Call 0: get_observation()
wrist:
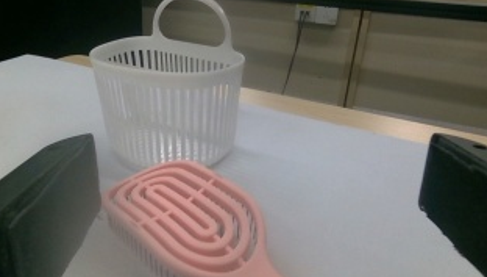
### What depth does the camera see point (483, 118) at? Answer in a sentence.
That's 130.2 centimeters.

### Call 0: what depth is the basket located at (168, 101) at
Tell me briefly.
Close to 25.8 centimeters.

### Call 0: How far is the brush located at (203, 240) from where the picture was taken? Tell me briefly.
Maybe 19.6 centimeters.

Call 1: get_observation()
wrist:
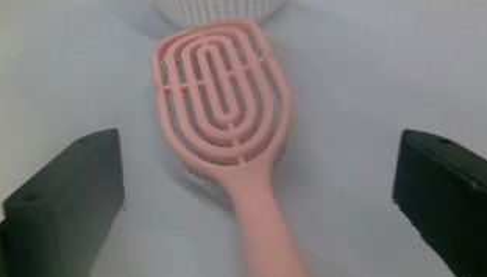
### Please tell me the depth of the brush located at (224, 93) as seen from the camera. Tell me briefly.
19.2 centimeters or so.

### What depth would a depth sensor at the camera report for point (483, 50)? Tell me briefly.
Looks like 22.3 centimeters.

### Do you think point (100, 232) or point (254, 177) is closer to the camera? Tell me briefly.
Closer: point (100, 232)

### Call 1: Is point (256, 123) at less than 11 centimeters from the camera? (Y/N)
N

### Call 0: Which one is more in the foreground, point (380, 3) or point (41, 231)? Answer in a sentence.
Point (41, 231) is closer to the camera.

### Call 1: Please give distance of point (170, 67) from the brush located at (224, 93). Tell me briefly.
Close to 4.1 centimeters.

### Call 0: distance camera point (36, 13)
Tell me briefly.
Approximately 122.1 centimeters.

